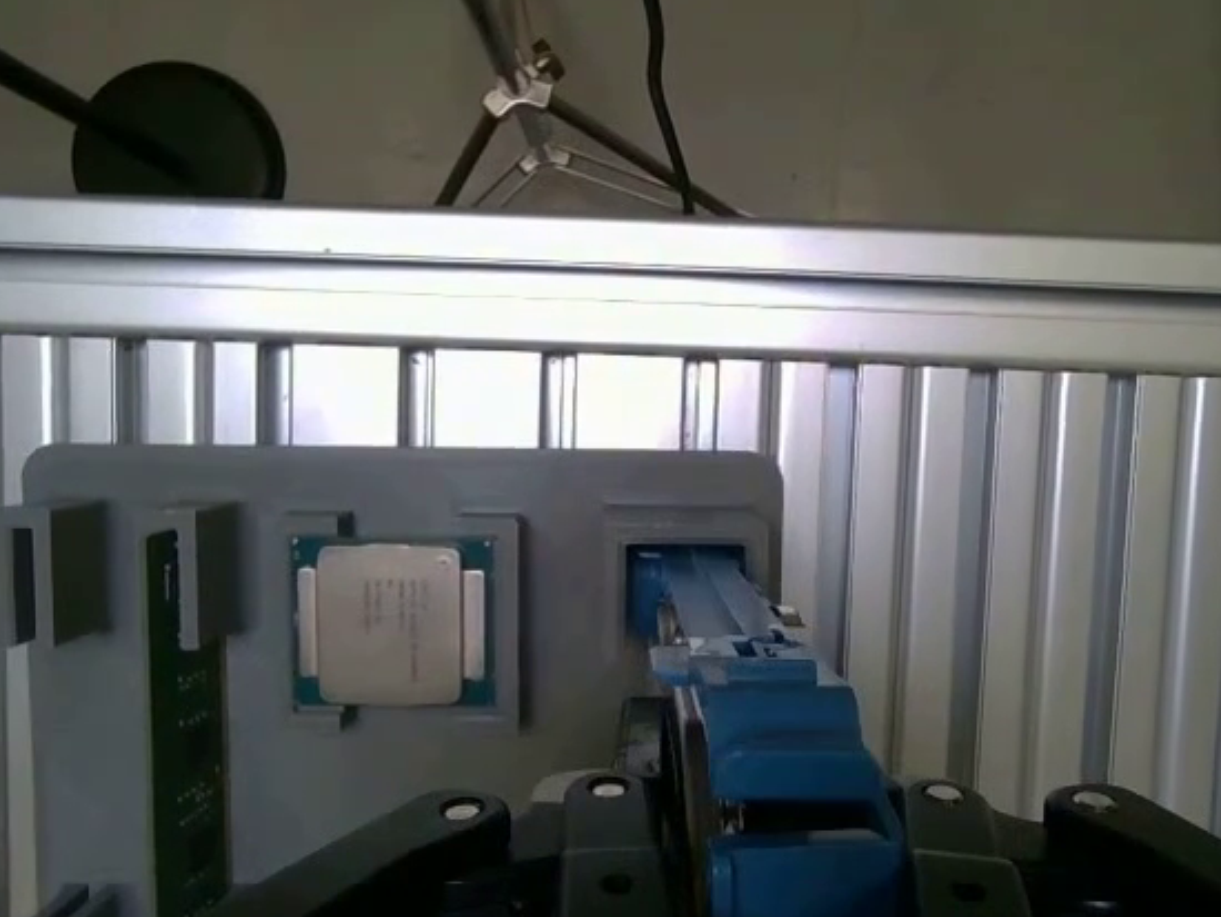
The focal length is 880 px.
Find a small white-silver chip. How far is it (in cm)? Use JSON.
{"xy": [387, 596], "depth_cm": 22.8}
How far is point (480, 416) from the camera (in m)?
0.249
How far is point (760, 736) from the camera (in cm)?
11.9
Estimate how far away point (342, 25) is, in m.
1.047
